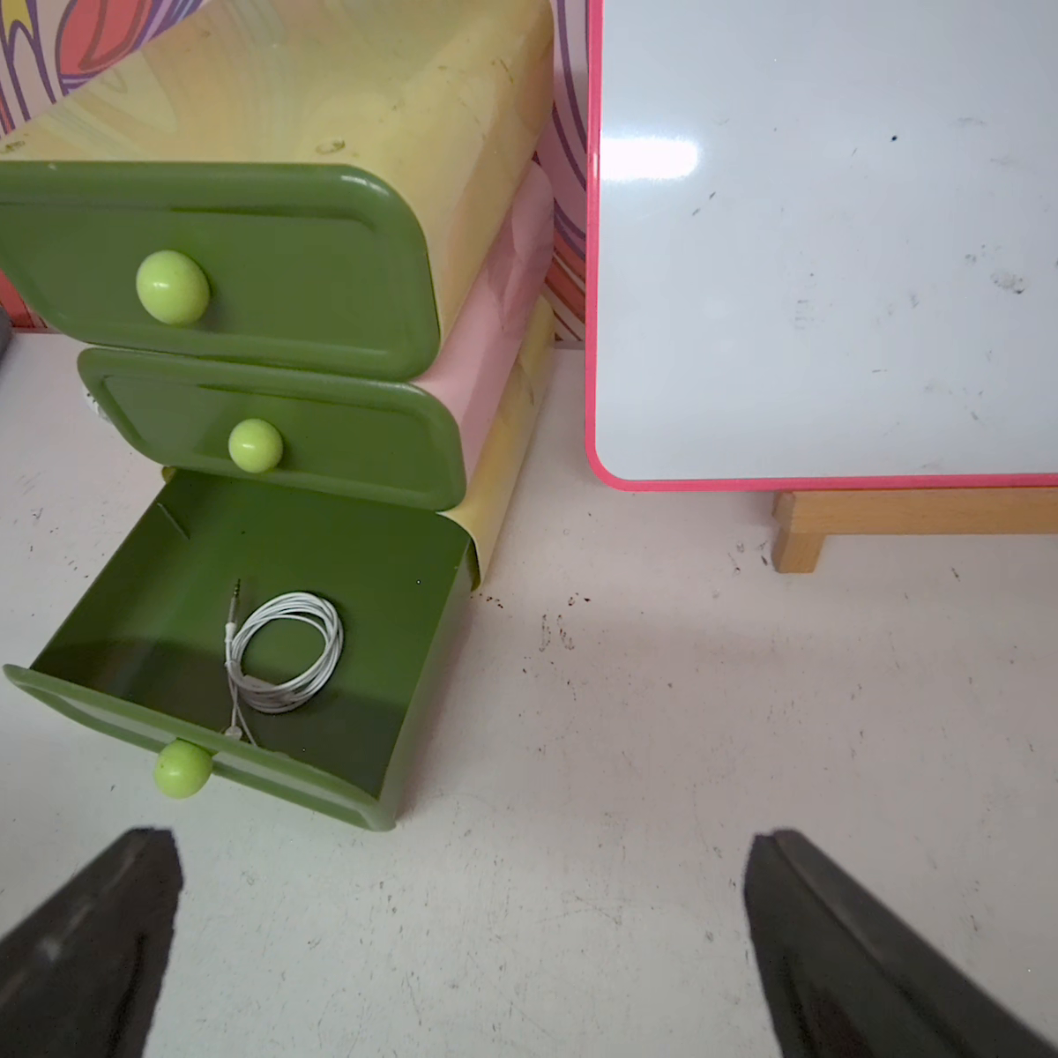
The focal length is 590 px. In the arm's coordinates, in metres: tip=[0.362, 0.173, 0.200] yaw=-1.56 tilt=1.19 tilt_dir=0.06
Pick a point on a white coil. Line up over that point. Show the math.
White coil: pixel (334, 643)
Going straight down, the gripper lands at: (519, 999)
Gap right in the image ≈ -0.096 m
Gap up in the image ≈ 0.147 m
Image right, in the arm's axes = (cos(yaw), sin(yaw)) = (cos(-1.56), sin(-1.56)) = (0.011, -1.000)
Image up, in the arm's axes = (-sin(yaw), cos(yaw)) = (1.000, 0.011)
Move = gap right · image right + gap up · image up = -0.096 · (0.011, -1.000) + 0.147 · (1.000, 0.011) = (0.146, 0.098) m
Target = tip + move = (0.362, 0.173) + (0.146, 0.098) = (0.508, 0.271) m
Distance to move = √(0.146² + 0.098²) = 0.176 m
Lined up to begin with (within 0.02 m)? 0.176 ≥ 0.02, so no
